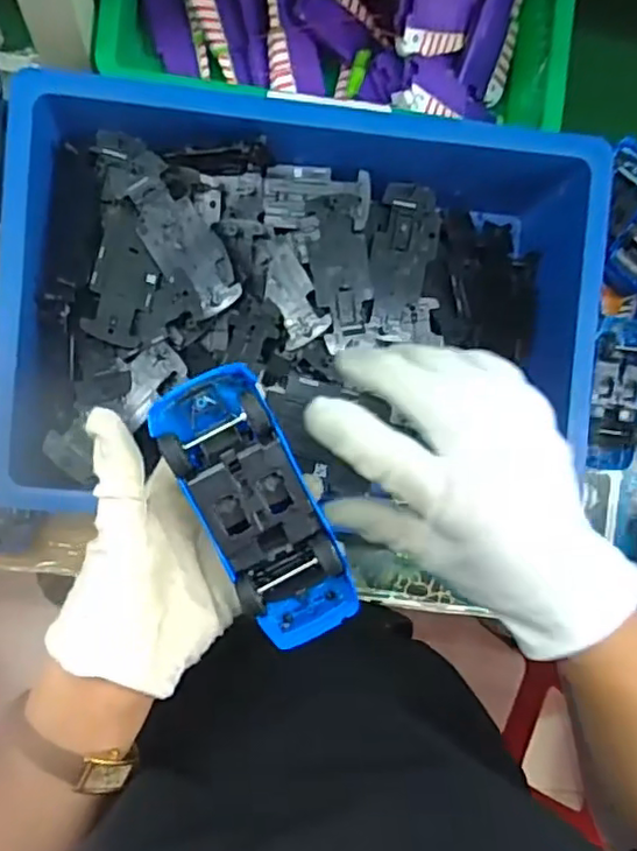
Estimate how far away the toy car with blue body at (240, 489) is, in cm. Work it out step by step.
Opposite edges: (189, 379), (320, 636)
Actual size: about 13.5 cm
Apparent size = sqrt((320 - 189)^2 + (636 - 379)^2) = 288 px
Focal length: about 690 px
Depth = focal length * actual size / apparent size = 690 * 13.5 / 288 = 32.3 cm
